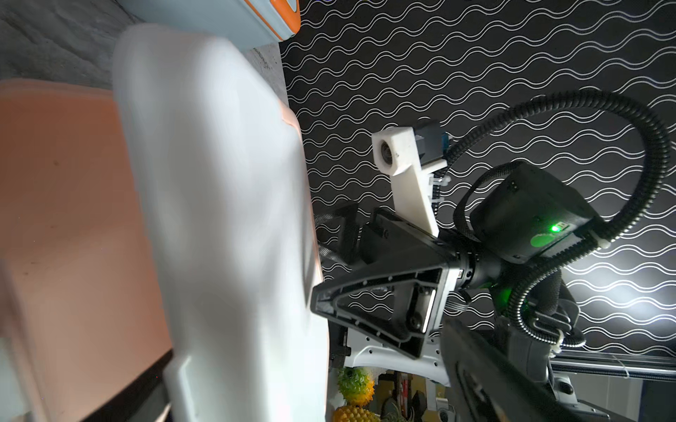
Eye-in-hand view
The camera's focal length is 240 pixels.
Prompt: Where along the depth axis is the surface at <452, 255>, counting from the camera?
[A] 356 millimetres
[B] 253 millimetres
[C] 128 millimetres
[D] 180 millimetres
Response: D

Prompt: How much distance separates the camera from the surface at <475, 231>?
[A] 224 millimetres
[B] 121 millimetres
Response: A

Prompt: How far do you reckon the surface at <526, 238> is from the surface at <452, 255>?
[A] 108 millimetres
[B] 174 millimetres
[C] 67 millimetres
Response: C

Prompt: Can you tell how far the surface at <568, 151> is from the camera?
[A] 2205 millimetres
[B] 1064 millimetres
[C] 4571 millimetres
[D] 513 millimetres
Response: D

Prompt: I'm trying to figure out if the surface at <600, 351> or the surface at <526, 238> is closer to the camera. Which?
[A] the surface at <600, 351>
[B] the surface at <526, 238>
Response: B

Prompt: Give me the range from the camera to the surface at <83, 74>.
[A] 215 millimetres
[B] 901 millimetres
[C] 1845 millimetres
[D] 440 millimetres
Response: A

